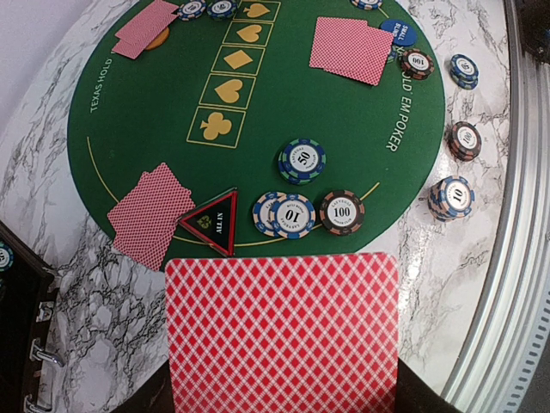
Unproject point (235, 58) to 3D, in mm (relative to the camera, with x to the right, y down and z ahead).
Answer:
(-52, -180, 304)

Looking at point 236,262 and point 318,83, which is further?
point 318,83

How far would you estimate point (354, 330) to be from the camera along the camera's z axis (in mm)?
69

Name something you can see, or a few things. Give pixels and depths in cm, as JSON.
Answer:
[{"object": "black chip", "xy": [342, 211], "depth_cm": 25.2}]

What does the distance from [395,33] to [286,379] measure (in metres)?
0.379

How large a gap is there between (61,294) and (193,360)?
12.43 inches

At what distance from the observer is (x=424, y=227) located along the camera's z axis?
261mm

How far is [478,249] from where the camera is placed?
253mm

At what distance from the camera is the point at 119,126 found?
29.7cm

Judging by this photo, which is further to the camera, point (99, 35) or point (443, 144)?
point (99, 35)

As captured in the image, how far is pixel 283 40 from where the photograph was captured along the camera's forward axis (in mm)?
305

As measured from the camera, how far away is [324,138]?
0.280 m

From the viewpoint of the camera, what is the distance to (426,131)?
10.84 inches

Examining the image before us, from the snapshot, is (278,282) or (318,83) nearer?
(278,282)

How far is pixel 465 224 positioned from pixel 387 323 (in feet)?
0.823

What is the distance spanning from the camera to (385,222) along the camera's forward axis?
26.2 cm

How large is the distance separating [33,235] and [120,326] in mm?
179

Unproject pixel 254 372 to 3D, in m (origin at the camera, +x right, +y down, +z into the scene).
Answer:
(-0.007, 0.042, 0.068)
